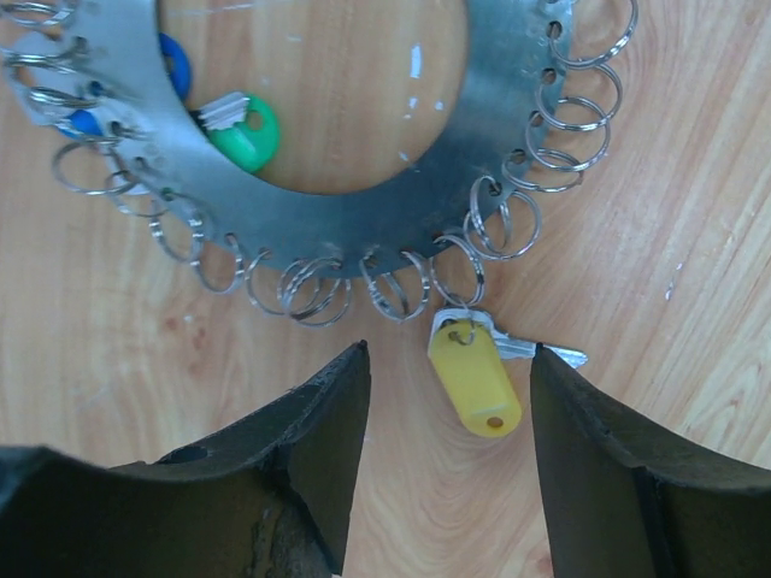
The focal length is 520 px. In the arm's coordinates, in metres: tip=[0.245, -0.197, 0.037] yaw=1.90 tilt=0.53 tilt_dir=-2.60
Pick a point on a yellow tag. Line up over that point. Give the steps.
Yellow tag: pixel (469, 364)
Spot straight below the gripper: (459, 320)
Offset right in the image ≈ 0.003 m
Offset up in the image ≈ -0.015 m
Image right, in the arm's axes = (cos(yaw), sin(yaw)) = (cos(1.90), sin(1.90)) = (-0.323, 0.946)
Image up, in the arm's axes = (-sin(yaw), cos(yaw)) = (-0.946, -0.323)
Move = offset right × image right + offset up × image up = 0.003 × (-0.323, 0.946) + (-0.015) × (-0.946, -0.323) = (0.013, 0.008) m
Target = tip + move = (0.245, -0.197) + (0.013, 0.008) = (0.258, -0.189) m
Distance to move = √(0.013² + 0.008²) = 0.015 m
Already lined up (within 0.02 m)? 0.015 < 0.02, so yes
